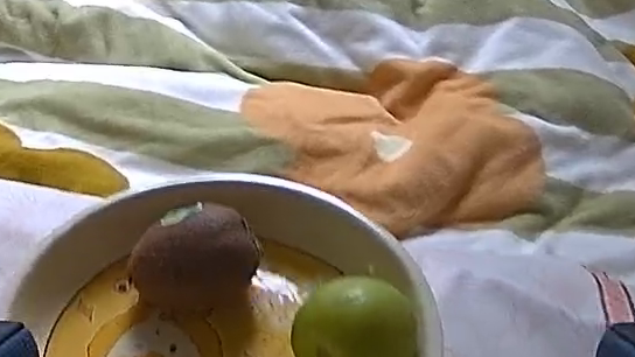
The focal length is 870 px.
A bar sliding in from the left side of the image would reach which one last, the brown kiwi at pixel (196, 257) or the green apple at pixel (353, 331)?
the green apple

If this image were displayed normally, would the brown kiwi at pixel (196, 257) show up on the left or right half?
left

